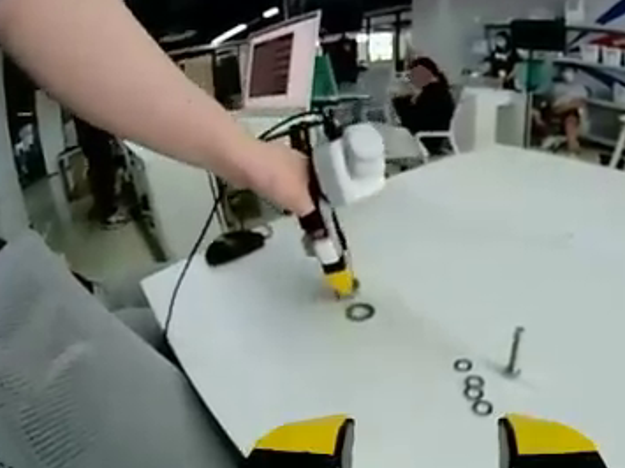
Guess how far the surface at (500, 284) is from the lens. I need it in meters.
0.443 meters
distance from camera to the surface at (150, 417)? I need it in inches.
11.3 inches
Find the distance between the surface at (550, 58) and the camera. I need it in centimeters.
410.6 centimeters
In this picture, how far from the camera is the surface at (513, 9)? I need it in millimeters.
4488 millimeters
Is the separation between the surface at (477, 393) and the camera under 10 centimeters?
No
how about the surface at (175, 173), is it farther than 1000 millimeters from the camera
Yes
